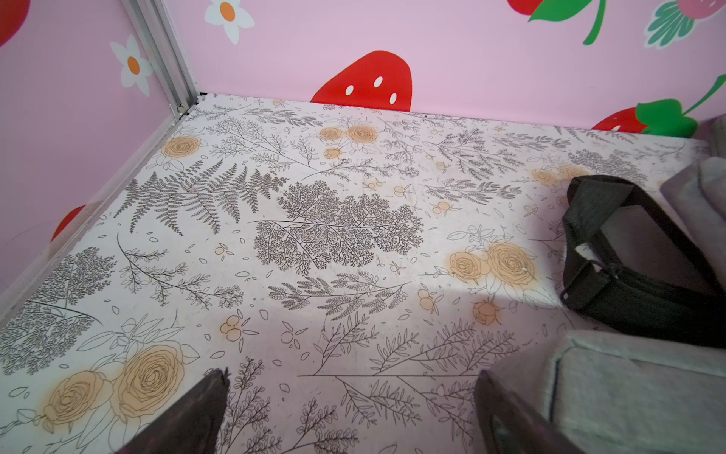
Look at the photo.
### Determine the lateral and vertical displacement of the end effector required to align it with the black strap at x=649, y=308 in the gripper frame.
Right: 18.7 centimetres, down: 2.6 centimetres

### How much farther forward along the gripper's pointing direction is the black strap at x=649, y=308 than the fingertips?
Roughly 6.1 centimetres

